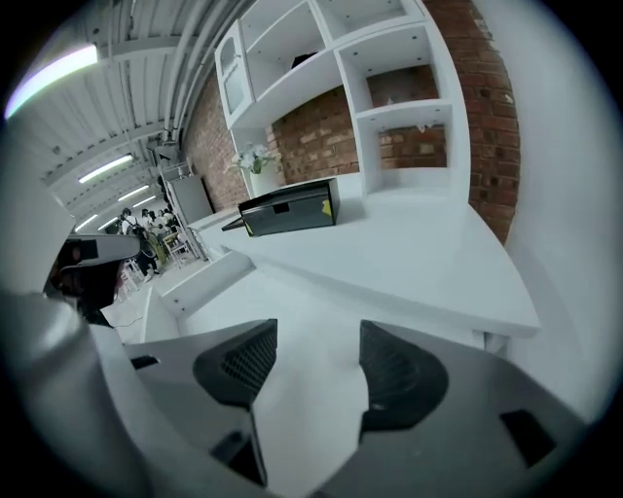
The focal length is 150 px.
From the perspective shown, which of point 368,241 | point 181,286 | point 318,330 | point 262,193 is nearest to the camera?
point 368,241

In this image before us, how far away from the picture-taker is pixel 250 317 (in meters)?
0.27

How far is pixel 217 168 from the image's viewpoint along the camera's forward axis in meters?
1.57

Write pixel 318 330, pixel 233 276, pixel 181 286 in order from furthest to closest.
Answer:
pixel 233 276, pixel 181 286, pixel 318 330

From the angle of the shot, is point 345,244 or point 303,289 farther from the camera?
point 303,289

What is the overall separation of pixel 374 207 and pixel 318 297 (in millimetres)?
240

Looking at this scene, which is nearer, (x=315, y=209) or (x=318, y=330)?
(x=318, y=330)

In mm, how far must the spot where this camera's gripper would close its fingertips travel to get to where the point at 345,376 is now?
128

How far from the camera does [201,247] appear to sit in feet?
7.31

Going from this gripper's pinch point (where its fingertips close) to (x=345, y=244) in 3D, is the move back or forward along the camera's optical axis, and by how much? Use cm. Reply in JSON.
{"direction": "forward", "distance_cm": 9.3}

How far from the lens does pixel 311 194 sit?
356mm

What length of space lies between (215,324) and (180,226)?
3.06m

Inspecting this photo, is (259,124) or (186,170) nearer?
(259,124)

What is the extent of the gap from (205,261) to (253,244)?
2.77 meters

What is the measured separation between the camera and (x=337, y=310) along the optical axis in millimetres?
251

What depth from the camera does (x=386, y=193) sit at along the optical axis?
408mm

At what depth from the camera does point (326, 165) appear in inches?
29.48

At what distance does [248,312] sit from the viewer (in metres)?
0.29

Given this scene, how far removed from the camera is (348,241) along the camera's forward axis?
204mm

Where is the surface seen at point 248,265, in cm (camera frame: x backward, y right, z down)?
(-46.3, -21.5, 5.2)

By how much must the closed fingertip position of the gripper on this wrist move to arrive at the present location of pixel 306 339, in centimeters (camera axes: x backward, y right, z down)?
(-10.5, -0.4, 9.1)

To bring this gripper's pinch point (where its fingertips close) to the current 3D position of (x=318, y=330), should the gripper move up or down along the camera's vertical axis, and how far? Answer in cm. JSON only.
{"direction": "down", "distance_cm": 8.0}

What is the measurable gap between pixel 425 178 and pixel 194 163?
132.79 inches

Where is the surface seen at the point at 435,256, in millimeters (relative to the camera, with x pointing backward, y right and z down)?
(-132, 132, 7)

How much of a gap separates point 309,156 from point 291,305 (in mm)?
831

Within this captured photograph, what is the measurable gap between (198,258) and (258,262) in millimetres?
3054

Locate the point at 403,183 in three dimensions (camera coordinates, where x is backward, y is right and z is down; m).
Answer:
(-0.494, 0.353, -0.259)
